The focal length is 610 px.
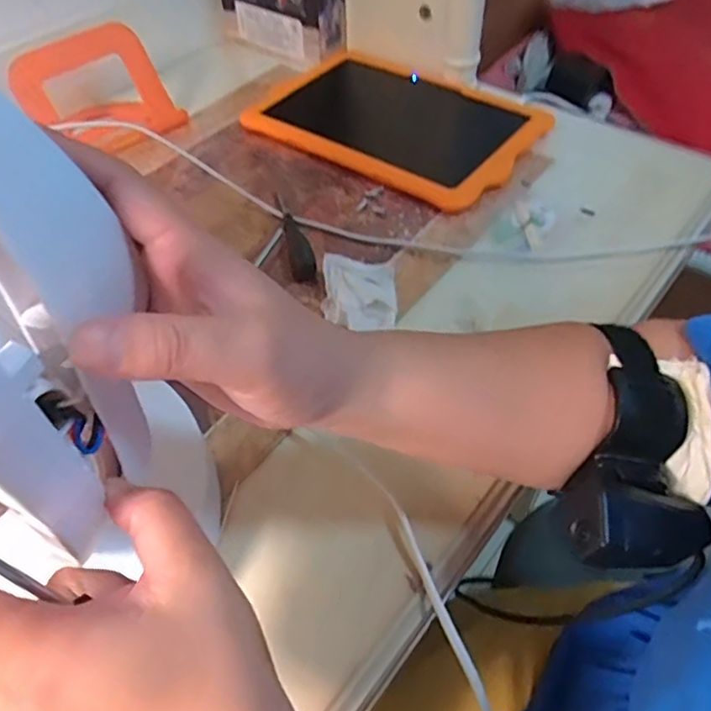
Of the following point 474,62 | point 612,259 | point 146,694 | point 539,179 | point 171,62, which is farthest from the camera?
point 171,62

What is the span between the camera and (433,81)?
666mm

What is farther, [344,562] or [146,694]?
[344,562]

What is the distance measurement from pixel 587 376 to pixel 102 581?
21.6cm

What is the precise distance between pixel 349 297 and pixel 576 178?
0.263 m

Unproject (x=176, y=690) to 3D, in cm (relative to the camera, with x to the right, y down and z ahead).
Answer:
(-5.2, 9.6, 17.5)

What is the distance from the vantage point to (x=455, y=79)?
0.640 m

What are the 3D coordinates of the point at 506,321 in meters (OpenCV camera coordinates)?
(0.110, -0.025, 0.451)

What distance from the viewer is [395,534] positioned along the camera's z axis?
0.337m

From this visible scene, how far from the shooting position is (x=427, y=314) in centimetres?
44.4

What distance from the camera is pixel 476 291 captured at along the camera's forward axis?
465 mm

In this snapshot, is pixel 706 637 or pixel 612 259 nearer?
pixel 706 637

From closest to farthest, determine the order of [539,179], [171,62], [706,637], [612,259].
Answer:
[706,637] < [612,259] < [539,179] < [171,62]

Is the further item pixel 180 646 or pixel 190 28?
pixel 190 28

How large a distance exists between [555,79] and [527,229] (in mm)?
847

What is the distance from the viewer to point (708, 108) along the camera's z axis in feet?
4.433

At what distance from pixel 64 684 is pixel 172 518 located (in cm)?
5.7

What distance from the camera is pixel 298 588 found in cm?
32.3

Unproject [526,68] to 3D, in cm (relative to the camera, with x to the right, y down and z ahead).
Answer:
(33.6, -56.5, 121.3)

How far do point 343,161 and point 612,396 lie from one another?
0.375 meters

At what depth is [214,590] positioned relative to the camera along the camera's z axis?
19.8cm

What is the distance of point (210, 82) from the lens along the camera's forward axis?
29.11 inches

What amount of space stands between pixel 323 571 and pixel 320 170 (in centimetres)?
37.9
